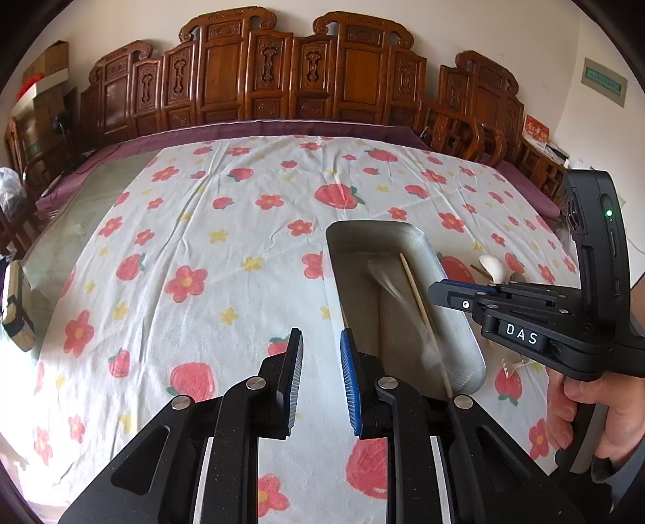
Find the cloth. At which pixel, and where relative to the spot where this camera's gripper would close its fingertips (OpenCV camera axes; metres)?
(202, 242), offset (-0.165, -0.079, 0.182)

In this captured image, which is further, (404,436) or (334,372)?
(334,372)

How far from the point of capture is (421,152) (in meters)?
0.62

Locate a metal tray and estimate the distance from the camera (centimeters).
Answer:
(468, 343), 20.1 centimeters

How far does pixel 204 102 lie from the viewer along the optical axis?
0.94 meters

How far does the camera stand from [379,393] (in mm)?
74

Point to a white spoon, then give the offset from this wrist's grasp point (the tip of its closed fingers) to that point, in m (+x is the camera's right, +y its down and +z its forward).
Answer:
(494, 264), offset (0.253, -0.049, 0.169)

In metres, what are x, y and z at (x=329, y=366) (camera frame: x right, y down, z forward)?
(0.007, 0.087, 0.224)

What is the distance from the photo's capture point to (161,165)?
0.47 metres

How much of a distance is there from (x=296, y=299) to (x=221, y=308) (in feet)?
0.28

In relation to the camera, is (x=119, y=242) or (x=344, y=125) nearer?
(x=119, y=242)

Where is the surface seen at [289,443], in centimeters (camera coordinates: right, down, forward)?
(-2.8, 14.4, 17.4)

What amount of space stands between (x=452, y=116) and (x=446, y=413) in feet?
3.67

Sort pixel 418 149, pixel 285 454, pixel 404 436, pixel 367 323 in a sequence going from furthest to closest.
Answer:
pixel 418 149 → pixel 367 323 → pixel 285 454 → pixel 404 436

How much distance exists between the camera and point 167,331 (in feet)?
0.74

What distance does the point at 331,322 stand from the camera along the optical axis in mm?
255

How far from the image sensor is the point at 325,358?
0.753ft

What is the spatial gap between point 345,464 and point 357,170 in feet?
1.62

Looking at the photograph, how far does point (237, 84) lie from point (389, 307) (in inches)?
50.24

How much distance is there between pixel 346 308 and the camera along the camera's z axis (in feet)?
0.87
